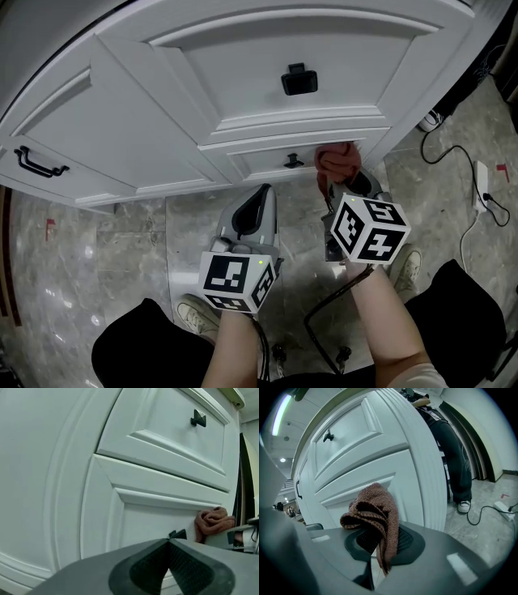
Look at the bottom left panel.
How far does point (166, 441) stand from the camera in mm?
140

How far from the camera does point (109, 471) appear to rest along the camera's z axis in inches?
5.09

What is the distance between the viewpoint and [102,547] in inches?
5.37

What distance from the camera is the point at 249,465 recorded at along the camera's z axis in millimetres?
841

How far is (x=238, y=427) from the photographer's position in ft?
0.564

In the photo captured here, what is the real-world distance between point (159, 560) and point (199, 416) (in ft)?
0.754

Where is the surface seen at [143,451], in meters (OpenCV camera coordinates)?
(0.017, -0.054, 0.134)

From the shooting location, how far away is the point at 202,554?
5.8cm

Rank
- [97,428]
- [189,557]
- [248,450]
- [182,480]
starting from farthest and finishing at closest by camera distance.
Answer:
[248,450], [182,480], [97,428], [189,557]

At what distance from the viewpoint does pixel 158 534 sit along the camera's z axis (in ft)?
0.509

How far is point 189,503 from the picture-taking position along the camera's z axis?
6.06 inches

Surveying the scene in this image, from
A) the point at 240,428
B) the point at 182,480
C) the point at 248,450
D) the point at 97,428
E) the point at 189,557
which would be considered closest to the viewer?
the point at 189,557

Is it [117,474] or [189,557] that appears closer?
[189,557]

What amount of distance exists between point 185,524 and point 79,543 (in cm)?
16.9

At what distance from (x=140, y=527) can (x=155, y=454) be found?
107 millimetres

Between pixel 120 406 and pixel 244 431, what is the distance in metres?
3.248

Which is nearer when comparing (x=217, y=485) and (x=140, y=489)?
(x=140, y=489)

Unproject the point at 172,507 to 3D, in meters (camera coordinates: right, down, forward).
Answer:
(0.068, 0.027, 0.154)

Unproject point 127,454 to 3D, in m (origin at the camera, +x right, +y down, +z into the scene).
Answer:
(-0.004, -0.047, 0.131)

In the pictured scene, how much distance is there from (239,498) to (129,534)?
1879 mm

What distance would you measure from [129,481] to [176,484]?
0.243 ft

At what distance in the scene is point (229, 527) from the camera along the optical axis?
0.106 metres
